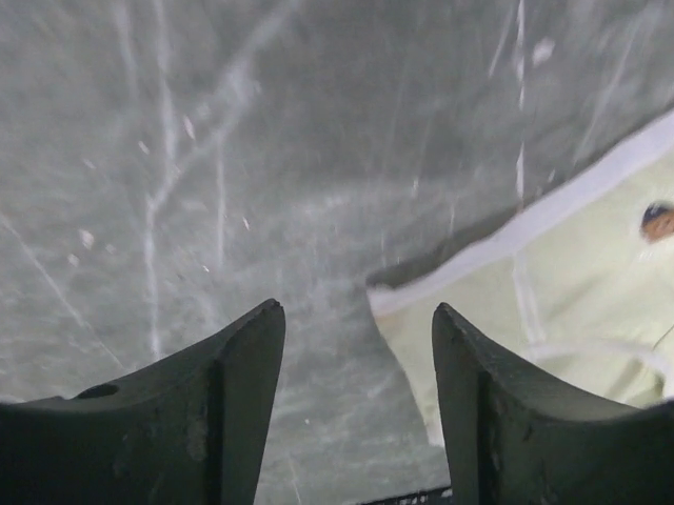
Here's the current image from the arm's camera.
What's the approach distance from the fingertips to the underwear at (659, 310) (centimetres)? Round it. 6 cm
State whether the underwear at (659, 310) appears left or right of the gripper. right
